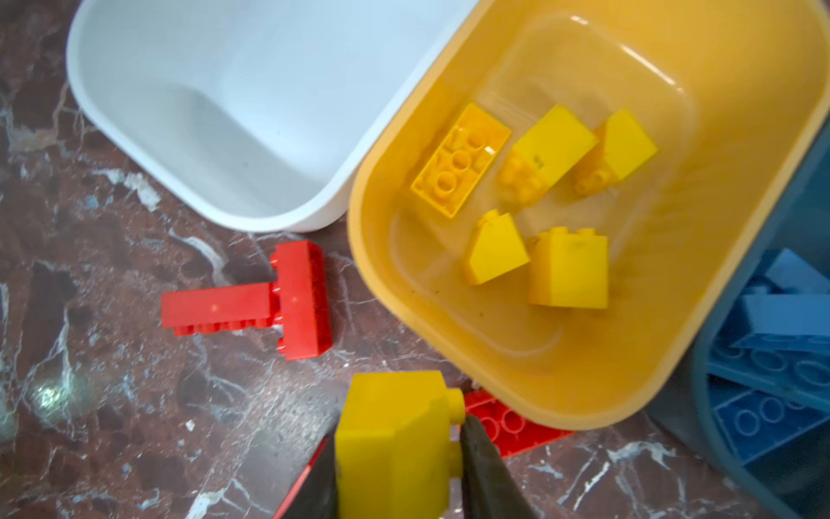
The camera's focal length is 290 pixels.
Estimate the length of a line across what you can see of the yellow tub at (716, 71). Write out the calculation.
Real size ≈ 16.4 cm
Opposite edges: (435, 63), (743, 253)
Size in pixels = sqrt((743 - 435)^2 + (253 - 63)^2) = 362 px
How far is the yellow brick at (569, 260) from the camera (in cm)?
15.5
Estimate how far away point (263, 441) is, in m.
0.191
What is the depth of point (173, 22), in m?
0.179
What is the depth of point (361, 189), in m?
0.137
